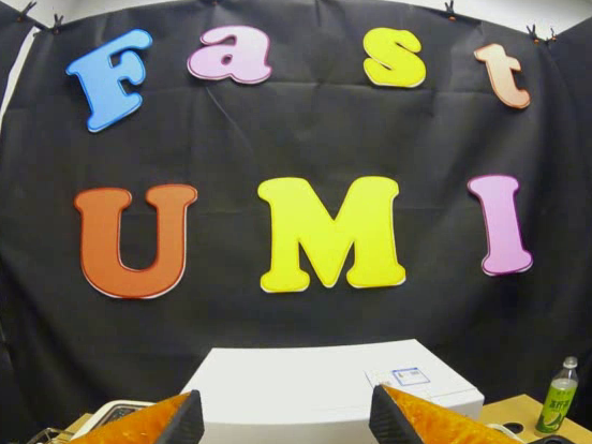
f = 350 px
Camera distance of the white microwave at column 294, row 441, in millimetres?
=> It's about 309 millimetres away.
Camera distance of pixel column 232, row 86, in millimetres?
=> It's about 790 millimetres away.
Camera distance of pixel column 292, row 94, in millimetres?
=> It's about 803 millimetres away.
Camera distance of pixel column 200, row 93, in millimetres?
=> It's about 779 millimetres away.
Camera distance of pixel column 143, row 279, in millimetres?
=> It's about 698 millimetres away.
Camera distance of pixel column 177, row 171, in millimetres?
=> It's about 751 millimetres away.
